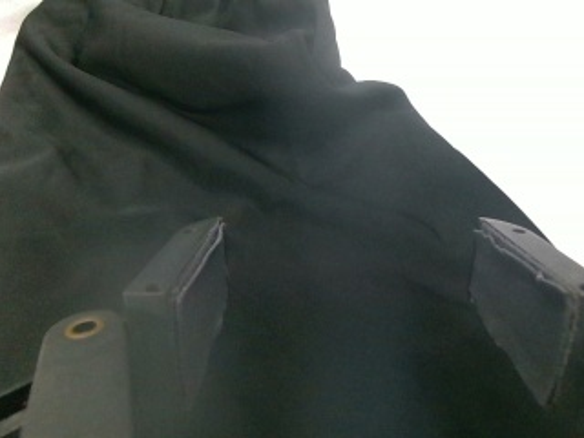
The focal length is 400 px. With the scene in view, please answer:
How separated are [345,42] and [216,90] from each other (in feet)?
0.254

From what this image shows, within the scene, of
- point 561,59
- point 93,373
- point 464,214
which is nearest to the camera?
point 93,373

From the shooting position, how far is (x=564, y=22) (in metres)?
0.197

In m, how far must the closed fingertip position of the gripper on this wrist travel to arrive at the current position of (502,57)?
0.148

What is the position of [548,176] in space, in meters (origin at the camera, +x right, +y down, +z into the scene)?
(0.103, -0.017, 0.153)

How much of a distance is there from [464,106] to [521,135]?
0.028m

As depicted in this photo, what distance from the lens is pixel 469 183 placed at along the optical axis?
0.473ft

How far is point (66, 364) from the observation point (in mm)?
59

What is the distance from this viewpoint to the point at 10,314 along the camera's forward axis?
0.503ft

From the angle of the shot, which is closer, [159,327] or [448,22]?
[159,327]

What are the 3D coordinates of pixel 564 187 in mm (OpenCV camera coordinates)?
(107, -13, 149)

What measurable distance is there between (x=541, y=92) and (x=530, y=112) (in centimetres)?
1.4

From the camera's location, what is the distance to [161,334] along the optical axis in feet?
0.214

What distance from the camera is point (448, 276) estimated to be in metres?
0.125

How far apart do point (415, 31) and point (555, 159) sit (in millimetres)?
103

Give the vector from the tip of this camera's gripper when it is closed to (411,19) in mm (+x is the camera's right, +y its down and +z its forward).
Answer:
(52, -118, 105)

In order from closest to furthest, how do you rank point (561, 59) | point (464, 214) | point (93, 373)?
point (93, 373) → point (464, 214) → point (561, 59)

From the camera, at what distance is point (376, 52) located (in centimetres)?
20.6

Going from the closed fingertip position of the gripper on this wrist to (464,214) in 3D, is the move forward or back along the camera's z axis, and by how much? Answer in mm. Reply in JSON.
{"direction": "forward", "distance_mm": 26}

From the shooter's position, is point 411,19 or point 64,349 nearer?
point 64,349

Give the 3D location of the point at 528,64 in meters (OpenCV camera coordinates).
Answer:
(0.115, -0.075, 0.186)

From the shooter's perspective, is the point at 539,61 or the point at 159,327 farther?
the point at 539,61

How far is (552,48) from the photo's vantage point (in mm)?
189

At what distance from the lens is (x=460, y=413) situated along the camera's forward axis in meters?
0.098

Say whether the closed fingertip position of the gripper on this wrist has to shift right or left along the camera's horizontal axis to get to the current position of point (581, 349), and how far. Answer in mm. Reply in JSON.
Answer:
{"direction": "right", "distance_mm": 34}

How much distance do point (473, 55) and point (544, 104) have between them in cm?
4.4
